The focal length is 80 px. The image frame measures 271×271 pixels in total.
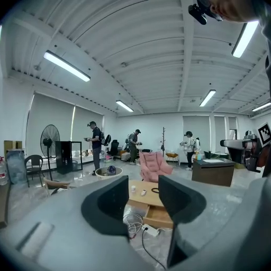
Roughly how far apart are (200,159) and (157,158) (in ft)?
3.345

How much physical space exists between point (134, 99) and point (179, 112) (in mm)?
2429

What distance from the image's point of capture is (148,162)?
1.905 metres

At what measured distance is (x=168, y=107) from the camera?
12.539ft

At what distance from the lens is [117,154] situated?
4443 millimetres

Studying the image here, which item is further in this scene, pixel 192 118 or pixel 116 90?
pixel 192 118

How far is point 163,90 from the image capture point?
2.433 m

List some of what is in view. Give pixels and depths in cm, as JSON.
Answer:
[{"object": "table", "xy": [143, 195], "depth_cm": 84.6}]

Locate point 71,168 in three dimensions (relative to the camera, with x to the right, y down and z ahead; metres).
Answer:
(-2.179, 1.090, 2.203)

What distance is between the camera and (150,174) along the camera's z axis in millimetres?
1388

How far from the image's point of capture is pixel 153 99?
3.122 metres

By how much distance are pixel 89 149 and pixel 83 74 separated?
3.275m

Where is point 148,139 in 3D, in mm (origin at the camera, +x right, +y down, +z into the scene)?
(700, 216, 4267)

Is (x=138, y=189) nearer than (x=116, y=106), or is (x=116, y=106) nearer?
(x=138, y=189)

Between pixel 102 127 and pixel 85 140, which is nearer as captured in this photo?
pixel 85 140

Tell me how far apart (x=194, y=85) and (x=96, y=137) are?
133.66 inches

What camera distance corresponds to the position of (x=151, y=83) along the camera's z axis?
215.1cm

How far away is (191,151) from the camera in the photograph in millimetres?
2639
